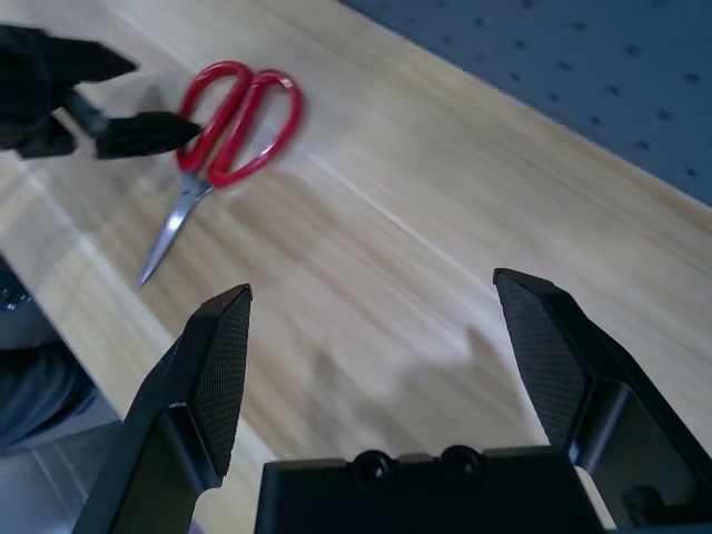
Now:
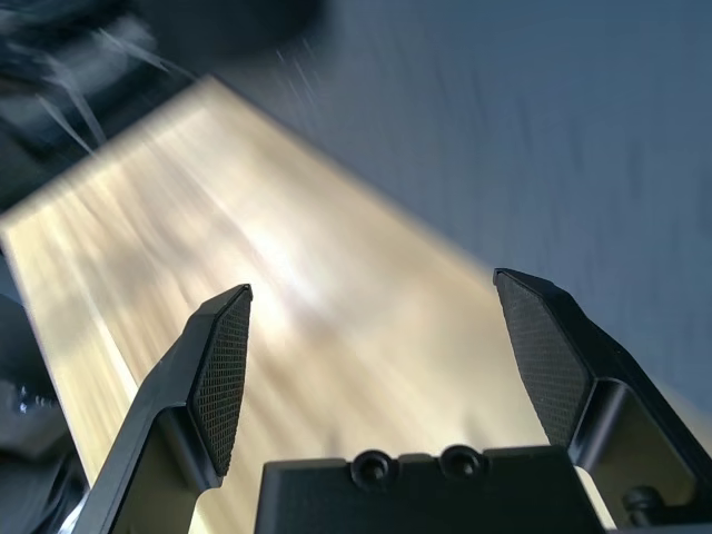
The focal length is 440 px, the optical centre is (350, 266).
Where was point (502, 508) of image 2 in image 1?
on the gripper
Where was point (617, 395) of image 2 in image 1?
on the gripper
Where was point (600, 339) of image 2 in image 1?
on the gripper
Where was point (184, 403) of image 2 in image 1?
on the gripper
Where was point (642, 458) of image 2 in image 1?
on the gripper
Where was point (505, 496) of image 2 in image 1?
on the gripper
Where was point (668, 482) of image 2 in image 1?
on the gripper
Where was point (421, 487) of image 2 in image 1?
on the gripper
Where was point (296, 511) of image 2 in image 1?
on the gripper
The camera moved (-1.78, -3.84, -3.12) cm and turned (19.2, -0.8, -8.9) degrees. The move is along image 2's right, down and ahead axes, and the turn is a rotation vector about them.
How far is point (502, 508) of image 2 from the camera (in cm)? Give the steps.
In image 1: it moves with the camera, so can't triangulate
Depth by eye ~ 5.7 cm
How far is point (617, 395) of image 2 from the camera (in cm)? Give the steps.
In image 1: it moves with the camera, so can't triangulate
Depth by eye ~ 7.9 cm
